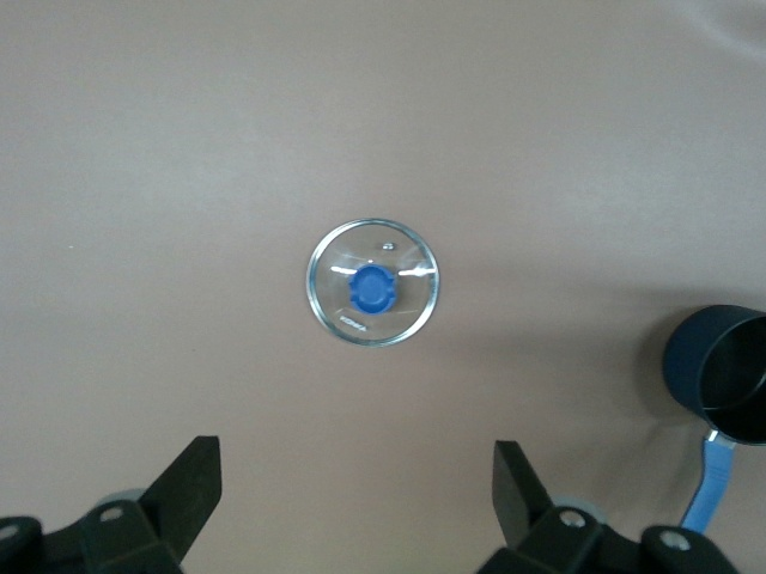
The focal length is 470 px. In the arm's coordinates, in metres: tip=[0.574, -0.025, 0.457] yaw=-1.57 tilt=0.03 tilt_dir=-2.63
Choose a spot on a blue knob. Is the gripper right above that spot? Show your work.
Blue knob: at (374, 284)
Going straight down, the gripper lands at: (373, 304)
Gap right in the image ≈ 0.002 m
Gap up in the image ≈ 0.025 m
Image right, in the arm's axes = (cos(yaw), sin(yaw)) = (cos(-1.57), sin(-1.57)) = (0.001, -1.000)
Image up, in the arm's axes = (-sin(yaw), cos(yaw)) = (1.000, 0.001)
Move = gap right × image right + gap up × image up = 0.002 × (0.001, -1.000) + 0.025 × (1.000, 0.001) = (0.025, -0.002) m
Goal = tip + move = (0.574, -0.025) + (0.025, -0.002) = (0.599, -0.027) m
Length of the move = √(0.025² + (-0.002)²) = 0.025 m
Lined up (within 0.02 m)? 0.025 ≥ 0.02, so no
